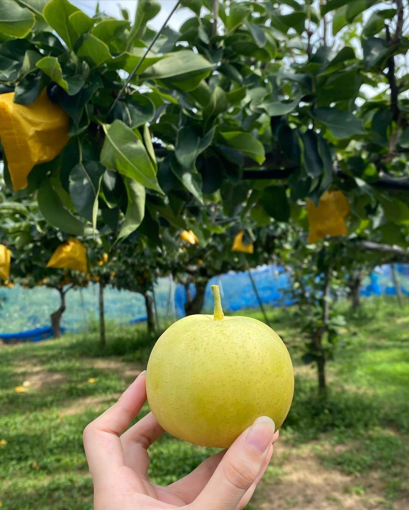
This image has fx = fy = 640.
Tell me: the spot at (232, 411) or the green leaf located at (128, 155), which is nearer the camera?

The spot at (232, 411) is closest.

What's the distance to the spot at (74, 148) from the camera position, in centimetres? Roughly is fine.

About 82 centimetres from the camera.

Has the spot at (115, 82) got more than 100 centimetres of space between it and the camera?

No

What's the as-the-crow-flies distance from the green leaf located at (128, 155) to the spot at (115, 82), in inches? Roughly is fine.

Around 5 inches.

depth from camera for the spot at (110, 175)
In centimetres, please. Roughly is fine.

It's 83 centimetres away.

